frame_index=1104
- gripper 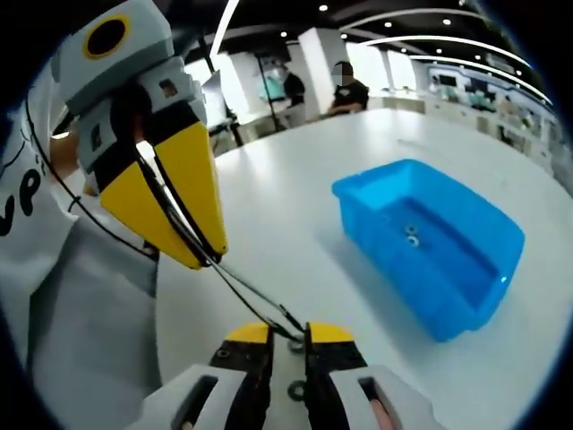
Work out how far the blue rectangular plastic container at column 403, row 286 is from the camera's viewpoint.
~12.3 cm
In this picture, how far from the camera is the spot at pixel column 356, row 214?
~15.9 cm
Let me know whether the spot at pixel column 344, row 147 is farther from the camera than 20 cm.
yep
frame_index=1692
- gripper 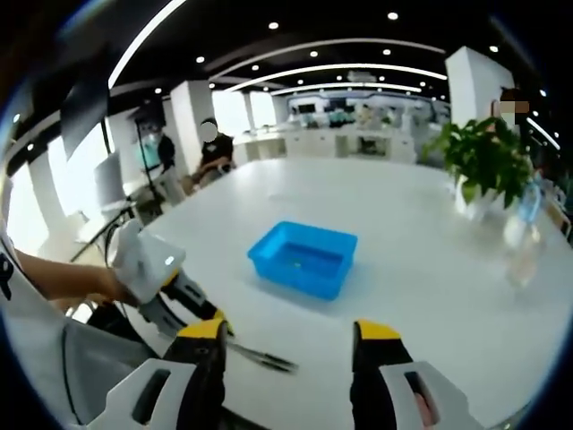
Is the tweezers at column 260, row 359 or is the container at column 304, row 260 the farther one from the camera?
the container
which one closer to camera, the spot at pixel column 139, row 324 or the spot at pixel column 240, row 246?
the spot at pixel column 139, row 324
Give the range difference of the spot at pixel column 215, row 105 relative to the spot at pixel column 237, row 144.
~79.7 cm
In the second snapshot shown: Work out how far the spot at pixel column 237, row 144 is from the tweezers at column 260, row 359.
~311.6 cm
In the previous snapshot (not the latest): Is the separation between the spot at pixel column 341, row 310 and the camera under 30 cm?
yep
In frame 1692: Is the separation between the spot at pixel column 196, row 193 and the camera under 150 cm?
yep
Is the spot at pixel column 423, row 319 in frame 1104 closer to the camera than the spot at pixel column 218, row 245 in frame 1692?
yep
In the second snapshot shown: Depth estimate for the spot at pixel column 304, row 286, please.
~30.0 cm
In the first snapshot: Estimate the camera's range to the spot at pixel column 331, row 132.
~54.0 cm
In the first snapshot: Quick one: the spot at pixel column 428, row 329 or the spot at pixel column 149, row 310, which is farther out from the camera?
the spot at pixel column 149, row 310
